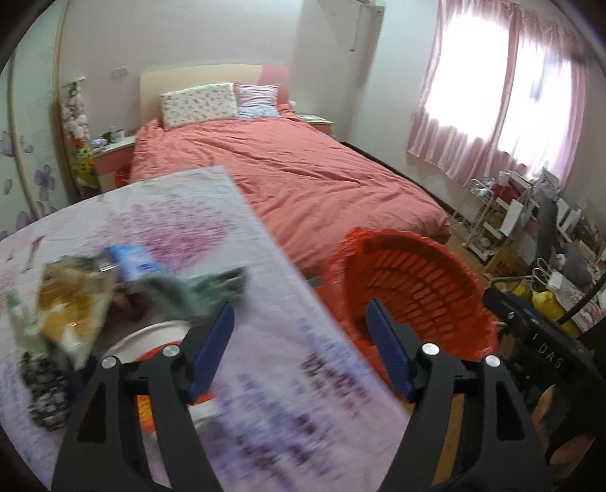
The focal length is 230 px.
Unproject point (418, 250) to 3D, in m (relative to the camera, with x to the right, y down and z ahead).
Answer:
(0.202, 0.005, 0.372)

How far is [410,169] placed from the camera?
93.70 inches

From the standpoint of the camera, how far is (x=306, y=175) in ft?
3.528

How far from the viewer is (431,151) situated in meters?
2.018

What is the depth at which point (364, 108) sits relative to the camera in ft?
8.482

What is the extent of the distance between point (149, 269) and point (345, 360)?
0.696 feet

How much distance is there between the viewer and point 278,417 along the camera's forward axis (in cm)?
14.8

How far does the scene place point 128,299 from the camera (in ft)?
0.577

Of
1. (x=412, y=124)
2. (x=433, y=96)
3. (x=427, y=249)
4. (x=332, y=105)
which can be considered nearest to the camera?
(x=427, y=249)

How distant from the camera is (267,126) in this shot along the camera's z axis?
1.680 metres

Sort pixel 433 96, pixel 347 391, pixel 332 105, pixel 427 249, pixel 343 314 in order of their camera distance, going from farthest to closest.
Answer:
pixel 332 105 → pixel 433 96 → pixel 427 249 → pixel 343 314 → pixel 347 391

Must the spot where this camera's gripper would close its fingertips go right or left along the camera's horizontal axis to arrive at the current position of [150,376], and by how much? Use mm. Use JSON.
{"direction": "left", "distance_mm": 50}

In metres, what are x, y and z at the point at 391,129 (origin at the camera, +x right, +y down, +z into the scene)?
(1.070, -1.414, 2.396)

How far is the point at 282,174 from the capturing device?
1052mm

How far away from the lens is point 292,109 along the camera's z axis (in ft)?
7.509

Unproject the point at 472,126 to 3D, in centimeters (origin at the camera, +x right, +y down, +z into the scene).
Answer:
(160.1, -114.5, 153.7)

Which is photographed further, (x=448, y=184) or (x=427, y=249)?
(x=448, y=184)

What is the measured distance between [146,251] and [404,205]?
102.0 cm

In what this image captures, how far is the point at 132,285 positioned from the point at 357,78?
3.287 meters

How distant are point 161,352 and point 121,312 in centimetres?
15.6

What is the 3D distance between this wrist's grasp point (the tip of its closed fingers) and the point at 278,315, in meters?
0.098

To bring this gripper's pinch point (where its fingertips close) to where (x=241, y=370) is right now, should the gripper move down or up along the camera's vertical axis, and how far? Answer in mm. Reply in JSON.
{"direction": "down", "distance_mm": 69}

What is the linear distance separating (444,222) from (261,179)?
3.117 feet

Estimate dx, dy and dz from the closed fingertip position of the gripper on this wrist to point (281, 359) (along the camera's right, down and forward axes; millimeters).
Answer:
(-18, 63, 57)

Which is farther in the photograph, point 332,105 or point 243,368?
point 332,105

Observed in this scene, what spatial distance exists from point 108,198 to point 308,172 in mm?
918

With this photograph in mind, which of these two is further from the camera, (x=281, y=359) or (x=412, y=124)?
(x=412, y=124)
